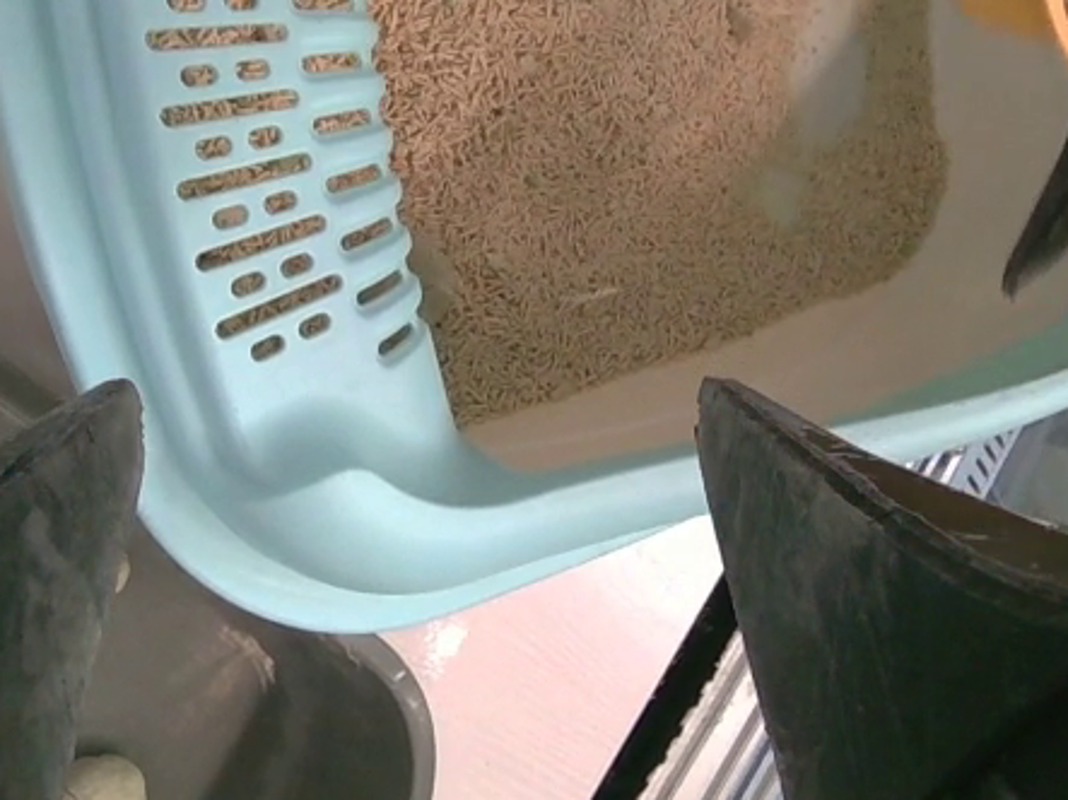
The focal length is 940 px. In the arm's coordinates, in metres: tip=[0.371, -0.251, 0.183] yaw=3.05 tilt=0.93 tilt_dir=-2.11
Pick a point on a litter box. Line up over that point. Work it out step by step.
Litter box: at (319, 490)
Spot straight below the gripper: (283, 356)
Offset right in the image ~ 0.004 m
Offset up in the image ~ -0.028 m
Image right, in the arm's axes = (cos(yaw), sin(yaw)) = (cos(3.05), sin(3.05)) = (-0.996, 0.091)
Image up, in the arm's axes = (-sin(yaw), cos(yaw)) = (-0.091, -0.996)
Move = offset right * image right + offset up * image up = 0.004 * (-0.996, 0.091) + (-0.028) * (-0.091, -0.996) = (-0.001, 0.028) m
New position = tip + move = (0.371, -0.251) + (-0.001, 0.028) = (0.370, -0.223) m
Length of the move = sqrt((-0.001)**2 + 0.028**2) = 0.028 m
Lined up to begin with (within 0.02 m)? 0.028 >= 0.02, so no
